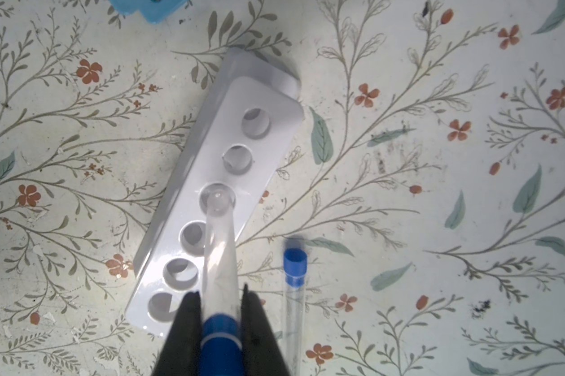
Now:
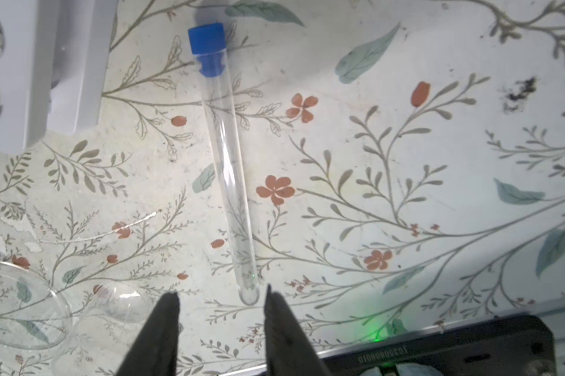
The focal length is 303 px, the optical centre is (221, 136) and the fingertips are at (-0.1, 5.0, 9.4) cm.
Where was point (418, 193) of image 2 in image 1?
[418, 363]
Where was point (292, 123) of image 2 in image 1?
[338, 311]
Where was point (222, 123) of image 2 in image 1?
[292, 307]
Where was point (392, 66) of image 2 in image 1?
[406, 284]
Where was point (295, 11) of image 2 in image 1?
[349, 248]
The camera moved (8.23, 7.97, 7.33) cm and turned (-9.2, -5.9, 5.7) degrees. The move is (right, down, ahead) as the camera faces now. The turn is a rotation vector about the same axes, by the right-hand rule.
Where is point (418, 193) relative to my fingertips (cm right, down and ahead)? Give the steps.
Same point in image 1: (418, 363)
Lens distortion: small, but non-square pixels can throw off triangulation
Estimated depth ≈ 16.2 cm
Right of the camera ≈ 10.6 cm
Down from the camera ≈ 2.9 cm
From the fingertips = (right, down, depth) − fingertips = (10.6, 2.9, 16.2) − (-0.1, 5.0, 9.4) = (10.7, -2.1, 6.8) cm
Would closing now pinch that exact spot? no
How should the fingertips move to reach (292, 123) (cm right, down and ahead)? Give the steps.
Same point in image 1: (338, 311)
Lens distortion: small, but non-square pixels can throw off triangulation
Estimated depth ≈ 15.2 cm
Right of the camera = (x − centre x) × depth ÷ focal length = (292 − 221) × 15.2 ÷ 303 = 3.6 cm
Down from the camera = (y − centre y) × depth ÷ focal length = (123 − 136) × 15.2 ÷ 303 = -0.7 cm
From the fingertips = (right, down, depth) − fingertips = (3.6, -0.7, 15.2) − (-0.1, 5.0, 9.4) = (3.7, -5.7, 5.8) cm
Would closing now pinch that exact spot? no
